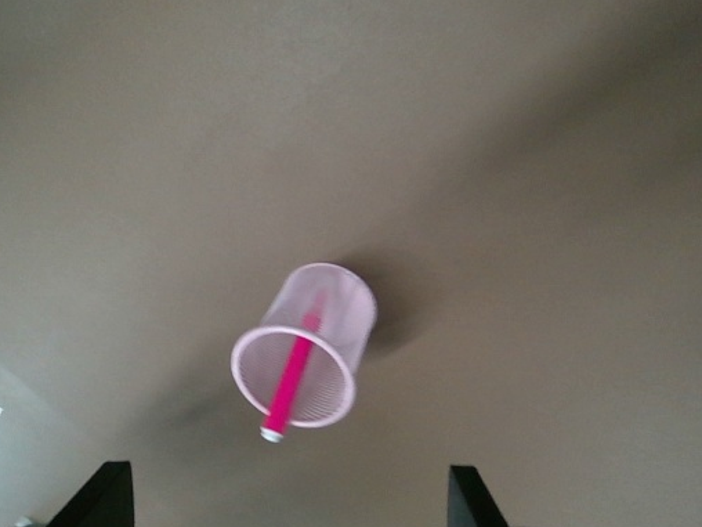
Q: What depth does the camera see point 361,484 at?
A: Approximately 552 mm.
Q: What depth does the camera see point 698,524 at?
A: Approximately 470 mm.
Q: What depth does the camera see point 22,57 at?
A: Approximately 410 mm.
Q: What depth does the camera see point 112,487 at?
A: Approximately 131 mm.
